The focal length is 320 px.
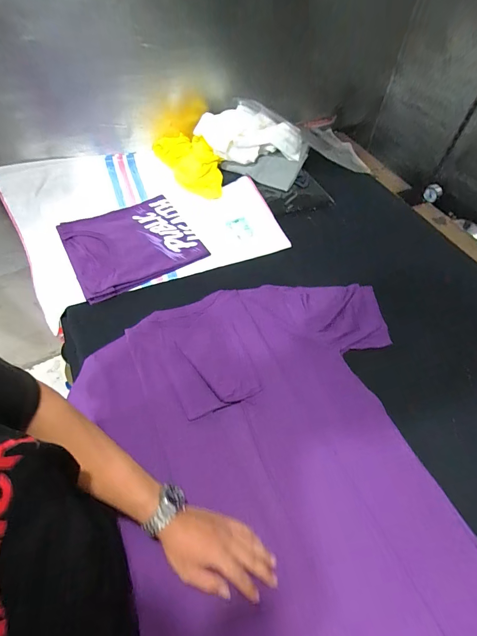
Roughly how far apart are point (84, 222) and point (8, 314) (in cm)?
66.7

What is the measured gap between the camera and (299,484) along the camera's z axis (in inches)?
22.49

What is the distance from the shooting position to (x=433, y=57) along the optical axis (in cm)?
119.7

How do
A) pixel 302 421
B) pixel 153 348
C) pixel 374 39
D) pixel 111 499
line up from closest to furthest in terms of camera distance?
pixel 111 499 < pixel 302 421 < pixel 153 348 < pixel 374 39

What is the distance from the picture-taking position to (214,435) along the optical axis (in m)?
0.615

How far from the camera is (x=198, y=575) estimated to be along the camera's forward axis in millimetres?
435

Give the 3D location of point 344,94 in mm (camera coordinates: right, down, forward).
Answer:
(402, -846, 1216)

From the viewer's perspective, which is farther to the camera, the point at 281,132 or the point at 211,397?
the point at 281,132

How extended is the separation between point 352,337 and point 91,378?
57.2 cm

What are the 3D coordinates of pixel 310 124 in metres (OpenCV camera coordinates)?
(0.275, -0.741, 1.231)

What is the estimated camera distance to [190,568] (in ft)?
1.415

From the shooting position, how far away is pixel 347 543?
517 mm

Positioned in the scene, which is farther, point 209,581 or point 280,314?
point 280,314

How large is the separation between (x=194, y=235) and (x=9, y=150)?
51.8cm

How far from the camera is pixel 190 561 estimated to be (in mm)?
430

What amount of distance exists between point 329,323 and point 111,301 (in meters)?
0.521

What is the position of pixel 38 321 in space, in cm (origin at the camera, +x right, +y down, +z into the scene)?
(-81.0, 1.3, 130.3)

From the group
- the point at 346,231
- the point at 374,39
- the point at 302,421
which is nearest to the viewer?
the point at 302,421

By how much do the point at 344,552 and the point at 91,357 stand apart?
58.7 centimetres

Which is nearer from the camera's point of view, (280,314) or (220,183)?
(280,314)

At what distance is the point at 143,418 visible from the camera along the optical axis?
2.062 feet

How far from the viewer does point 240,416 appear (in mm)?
626

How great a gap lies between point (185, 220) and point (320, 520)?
0.762 metres
